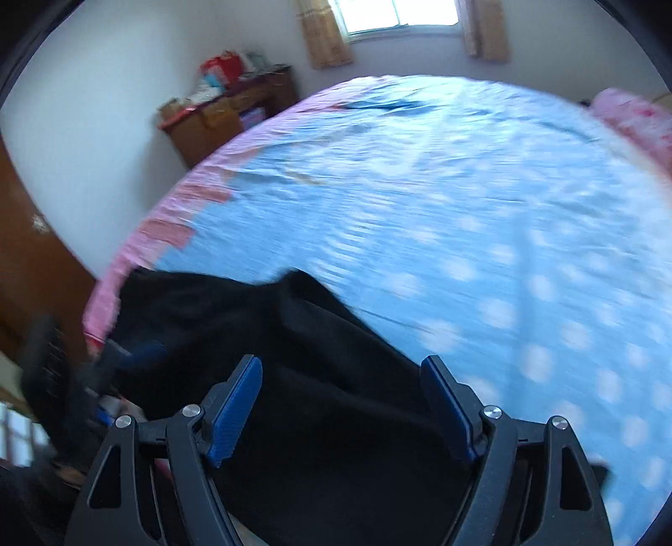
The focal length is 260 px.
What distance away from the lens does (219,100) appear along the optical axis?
4.377 feet

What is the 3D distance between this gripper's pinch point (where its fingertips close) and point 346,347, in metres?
0.074

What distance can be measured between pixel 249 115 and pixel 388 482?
2.258 meters

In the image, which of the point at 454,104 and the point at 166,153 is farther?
the point at 166,153

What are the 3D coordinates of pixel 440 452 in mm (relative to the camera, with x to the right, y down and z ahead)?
(69, 110, 139)

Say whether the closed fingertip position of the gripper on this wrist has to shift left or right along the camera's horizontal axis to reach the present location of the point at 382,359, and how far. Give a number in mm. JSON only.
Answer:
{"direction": "right", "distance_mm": 33}

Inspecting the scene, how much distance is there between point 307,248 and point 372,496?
25.8 cm

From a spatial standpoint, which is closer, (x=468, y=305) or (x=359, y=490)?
(x=359, y=490)

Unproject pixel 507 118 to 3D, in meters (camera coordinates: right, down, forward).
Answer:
(0.420, -0.422, 0.431)

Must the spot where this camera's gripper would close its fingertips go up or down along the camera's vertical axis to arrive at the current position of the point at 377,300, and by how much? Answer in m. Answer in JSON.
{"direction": "up", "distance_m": 0.026}

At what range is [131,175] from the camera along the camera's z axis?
138.3 centimetres

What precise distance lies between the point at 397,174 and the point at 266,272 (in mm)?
235

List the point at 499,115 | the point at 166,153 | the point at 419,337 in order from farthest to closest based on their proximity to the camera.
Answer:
the point at 166,153 → the point at 499,115 → the point at 419,337

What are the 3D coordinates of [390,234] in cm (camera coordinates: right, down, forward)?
(5.8, -6.0, 27.9)

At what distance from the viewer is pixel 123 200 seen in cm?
139.2

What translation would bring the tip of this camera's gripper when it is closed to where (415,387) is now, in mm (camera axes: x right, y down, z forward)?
(55, 34, 42)

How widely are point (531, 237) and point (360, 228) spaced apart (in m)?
0.200

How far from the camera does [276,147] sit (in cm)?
50.9

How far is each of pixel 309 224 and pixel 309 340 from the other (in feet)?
0.564

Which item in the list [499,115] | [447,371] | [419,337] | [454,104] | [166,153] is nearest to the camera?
[447,371]

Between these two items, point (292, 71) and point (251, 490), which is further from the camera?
point (292, 71)

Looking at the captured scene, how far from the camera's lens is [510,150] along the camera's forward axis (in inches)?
13.04

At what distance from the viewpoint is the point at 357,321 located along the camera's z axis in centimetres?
21.9

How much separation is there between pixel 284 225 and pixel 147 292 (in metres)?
0.222

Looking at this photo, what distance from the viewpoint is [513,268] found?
0.209m

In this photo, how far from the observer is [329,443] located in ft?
0.533

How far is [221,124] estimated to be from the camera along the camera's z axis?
1.429 metres
